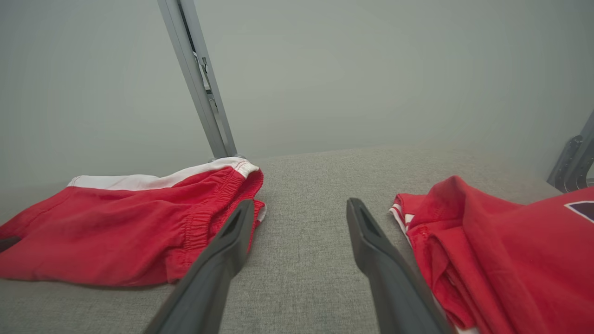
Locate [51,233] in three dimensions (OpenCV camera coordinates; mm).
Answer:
(-223, 48, 201)

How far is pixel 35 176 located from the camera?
759mm

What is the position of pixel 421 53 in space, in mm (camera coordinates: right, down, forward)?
(290, -293, 519)

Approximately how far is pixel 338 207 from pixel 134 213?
0.189 metres

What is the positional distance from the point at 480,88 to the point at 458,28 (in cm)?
15.9

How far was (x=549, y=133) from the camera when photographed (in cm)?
58.9

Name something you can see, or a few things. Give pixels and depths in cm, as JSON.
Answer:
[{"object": "metal frame post", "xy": [204, 92], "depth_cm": 60.1}, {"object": "garment", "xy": [116, 232], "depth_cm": 19.1}]

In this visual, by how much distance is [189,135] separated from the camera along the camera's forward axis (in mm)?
657

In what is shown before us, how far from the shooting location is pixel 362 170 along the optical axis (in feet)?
1.012

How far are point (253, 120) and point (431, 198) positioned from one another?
53.8cm

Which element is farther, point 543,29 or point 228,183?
point 543,29

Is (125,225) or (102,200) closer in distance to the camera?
(125,225)

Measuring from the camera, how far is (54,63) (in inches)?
22.08

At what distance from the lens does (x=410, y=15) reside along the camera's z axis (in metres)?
0.483

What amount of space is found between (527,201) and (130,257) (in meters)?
0.378

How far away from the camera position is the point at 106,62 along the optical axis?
559mm

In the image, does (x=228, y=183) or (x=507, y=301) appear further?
(x=228, y=183)

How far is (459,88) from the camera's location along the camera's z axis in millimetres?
552
